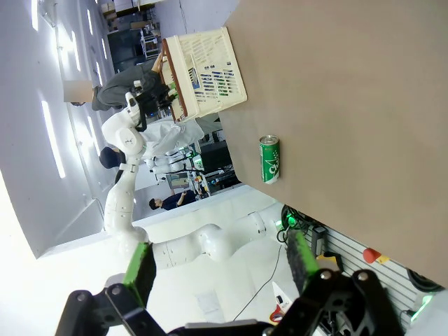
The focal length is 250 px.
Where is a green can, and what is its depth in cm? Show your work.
Position in the image: (269, 158)
Edges: (269, 135), (269, 183)
Apparent span = 183 - 135 = 48 px
Actual span ~ 13.7 cm
Depth = focal length * actual span / apparent span = 250 * 13.7 / 48 = 71.4 cm
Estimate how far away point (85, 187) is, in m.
3.55
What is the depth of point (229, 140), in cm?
110.4
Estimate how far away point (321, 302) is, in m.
0.08
